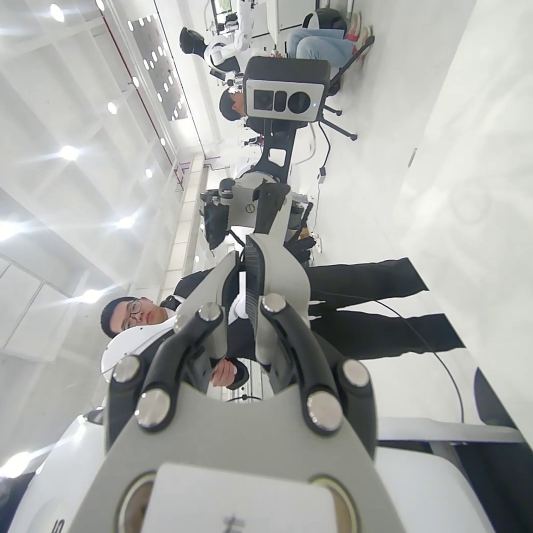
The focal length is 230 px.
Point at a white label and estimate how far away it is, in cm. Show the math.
Position in the image: (191, 498)
Edge pixels: (151, 498), (332, 498)
Size in pixels = 332 - 151 = 181 px
Physical size ~ 3.7 cm
Distance from the camera = focal length * physical size / size in pixels = 230 * 3.7 / 181 = 4.7 cm
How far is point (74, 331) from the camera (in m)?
3.689
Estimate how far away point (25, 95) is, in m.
3.340
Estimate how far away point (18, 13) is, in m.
3.338
